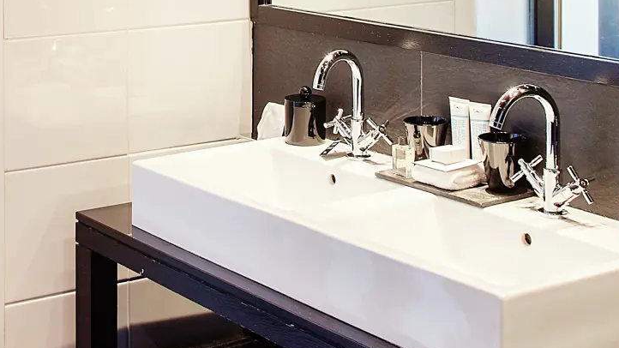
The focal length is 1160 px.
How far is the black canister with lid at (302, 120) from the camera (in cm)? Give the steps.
Endpoints: (304, 86), (304, 146)
True size: about 11.2 cm
Size in pixels = 146 - 86 = 60 px
Distance = focal length * true size / size in pixels = 1160 * 11.2 / 60 = 216.5 cm
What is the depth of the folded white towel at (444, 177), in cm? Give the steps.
Endpoints: (411, 175), (485, 175)
True size: about 11.5 cm
Size in pixels = 485 - 411 = 74 px
Distance = focal length * true size / size in pixels = 1160 * 11.5 / 74 = 180.3 cm
